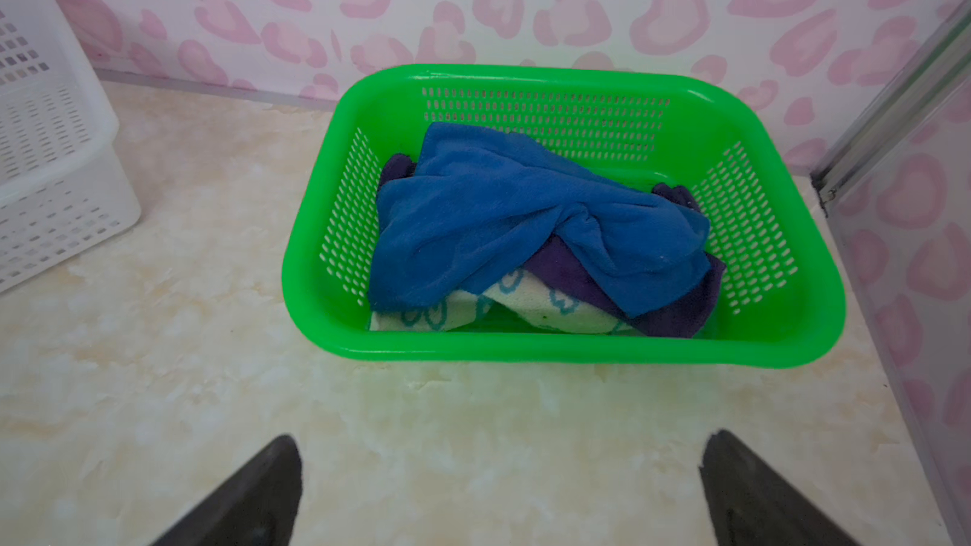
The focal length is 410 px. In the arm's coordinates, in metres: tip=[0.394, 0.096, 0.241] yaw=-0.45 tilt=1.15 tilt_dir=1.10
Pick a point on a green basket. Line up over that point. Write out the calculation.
Green basket: pixel (549, 355)
Spot straight below the gripper: (482, 535)
Offset right in the picture ≈ 0.037 m
Offset up in the picture ≈ 0.076 m
Picture right, in the arm's axes = (cos(yaw), sin(yaw)) = (cos(-0.45), sin(-0.45)) = (0.900, -0.435)
Picture up, in the arm's axes = (-sin(yaw), cos(yaw)) = (0.435, 0.900)
Move = offset right * picture right + offset up * picture up = 0.037 * (0.900, -0.435) + 0.076 * (0.435, 0.900) = (0.066, 0.052) m
New position = tip + move = (0.394, 0.096) + (0.066, 0.052) = (0.460, 0.148) m
Length of the move = sqrt(0.066^2 + 0.052^2) = 0.084 m
Lined up before the move (within 0.02 m)? 0.084 >= 0.02, so no
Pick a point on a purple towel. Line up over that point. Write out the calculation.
Purple towel: pixel (676, 315)
Spot straight below the gripper: (482, 535)
Offset right in the picture ≈ 0.151 m
Offset up in the picture ≈ 0.131 m
Picture right, in the arm's axes = (cos(yaw), sin(yaw)) = (cos(-0.45), sin(-0.45)) = (0.900, -0.435)
Picture up, in the arm's axes = (-sin(yaw), cos(yaw)) = (0.435, 0.900)
Move = offset right * picture right + offset up * picture up = 0.151 * (0.900, -0.435) + 0.131 * (0.435, 0.900) = (0.193, 0.052) m
New position = tip + move = (0.394, 0.096) + (0.193, 0.052) = (0.587, 0.148) m
Length of the move = sqrt(0.193^2 + 0.052^2) = 0.200 m
Lined up before the move (within 0.02 m)? 0.200 >= 0.02, so no
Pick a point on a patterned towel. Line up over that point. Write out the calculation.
Patterned towel: pixel (525, 303)
Spot straight below the gripper: (482, 535)
Offset right in the picture ≈ 0.029 m
Offset up in the picture ≈ 0.131 m
Picture right, in the arm's axes = (cos(yaw), sin(yaw)) = (cos(-0.45), sin(-0.45)) = (0.900, -0.435)
Picture up, in the arm's axes = (-sin(yaw), cos(yaw)) = (0.435, 0.900)
Move = offset right * picture right + offset up * picture up = 0.029 * (0.900, -0.435) + 0.131 * (0.435, 0.900) = (0.083, 0.105) m
New position = tip + move = (0.394, 0.096) + (0.083, 0.105) = (0.477, 0.201) m
Length of the move = sqrt(0.083^2 + 0.105^2) = 0.134 m
Lined up before the move (within 0.02 m)? 0.134 >= 0.02, so no
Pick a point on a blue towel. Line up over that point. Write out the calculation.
Blue towel: pixel (519, 213)
Spot straight below the gripper: (482, 535)
Offset right in the picture ≈ 0.023 m
Offset up in the picture ≈ 0.181 m
Picture right, in the arm's axes = (cos(yaw), sin(yaw)) = (cos(-0.45), sin(-0.45)) = (0.900, -0.435)
Picture up, in the arm's axes = (-sin(yaw), cos(yaw)) = (0.435, 0.900)
Move = offset right * picture right + offset up * picture up = 0.023 * (0.900, -0.435) + 0.181 * (0.435, 0.900) = (0.099, 0.153) m
New position = tip + move = (0.394, 0.096) + (0.099, 0.153) = (0.493, 0.249) m
Length of the move = sqrt(0.099^2 + 0.153^2) = 0.182 m
Lined up before the move (within 0.02 m)? 0.182 >= 0.02, so no
